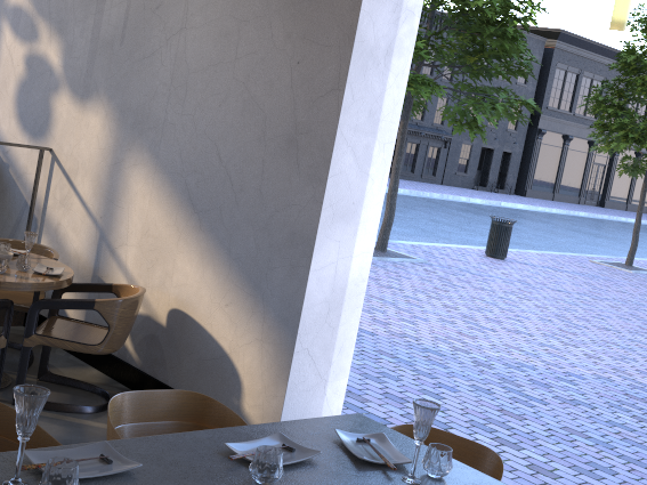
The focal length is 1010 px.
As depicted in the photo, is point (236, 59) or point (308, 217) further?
point (236, 59)

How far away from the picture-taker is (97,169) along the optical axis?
7.33 m

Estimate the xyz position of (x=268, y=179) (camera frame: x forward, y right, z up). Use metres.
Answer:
(6.01, -0.32, 0.37)

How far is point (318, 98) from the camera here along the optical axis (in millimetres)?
5743

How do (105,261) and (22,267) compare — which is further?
(105,261)

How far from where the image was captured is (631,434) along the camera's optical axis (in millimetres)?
8409

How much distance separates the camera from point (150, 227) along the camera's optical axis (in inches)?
269

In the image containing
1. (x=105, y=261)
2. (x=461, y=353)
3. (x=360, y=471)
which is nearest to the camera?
(x=360, y=471)

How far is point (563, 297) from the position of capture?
51.9 ft

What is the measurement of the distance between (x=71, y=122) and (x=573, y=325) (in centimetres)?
794

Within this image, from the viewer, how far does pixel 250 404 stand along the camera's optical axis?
19.8 feet

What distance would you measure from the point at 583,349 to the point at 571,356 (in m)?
0.62

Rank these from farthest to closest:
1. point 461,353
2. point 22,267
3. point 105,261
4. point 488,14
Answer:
1. point 488,14
2. point 461,353
3. point 105,261
4. point 22,267

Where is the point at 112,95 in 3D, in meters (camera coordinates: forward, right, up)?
(7.25, -1.51, 1.06)

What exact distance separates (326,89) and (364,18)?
1.47 ft

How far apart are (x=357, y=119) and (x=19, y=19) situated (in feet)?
12.7

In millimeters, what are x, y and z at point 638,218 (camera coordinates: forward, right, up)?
(22300, 6986, 534)

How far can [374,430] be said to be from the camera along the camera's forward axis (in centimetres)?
328

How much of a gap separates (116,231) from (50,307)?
1.15 metres

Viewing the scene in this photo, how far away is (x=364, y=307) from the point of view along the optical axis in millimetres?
11733

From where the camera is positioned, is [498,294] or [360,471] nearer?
[360,471]

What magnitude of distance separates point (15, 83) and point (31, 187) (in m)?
0.93

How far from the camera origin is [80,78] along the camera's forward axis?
298 inches
